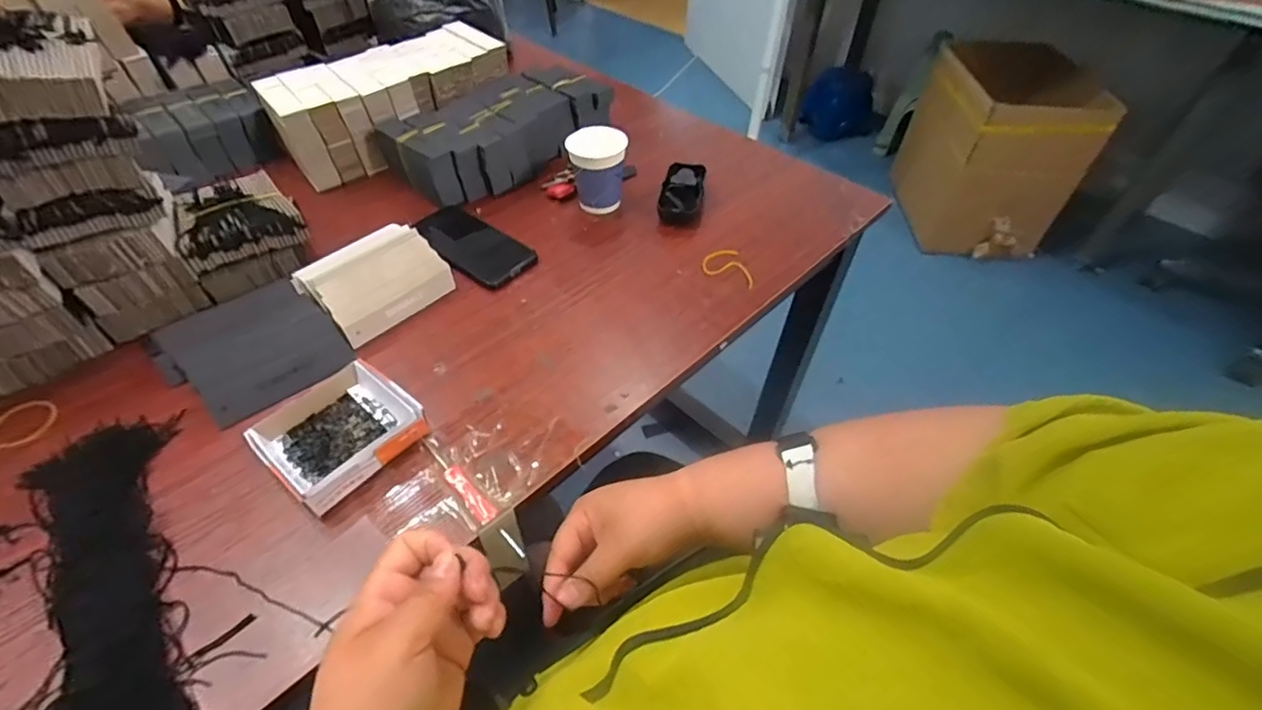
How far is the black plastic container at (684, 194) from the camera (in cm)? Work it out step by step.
Edges: (681, 162), (681, 227)
True size ~ 8.5 cm
Apparent size = 227 - 162 = 65 px
Focal length ~ 550 px
Distance = focal length * true size / apparent size = 550 * 8.5 / 65 = 71.9 cm
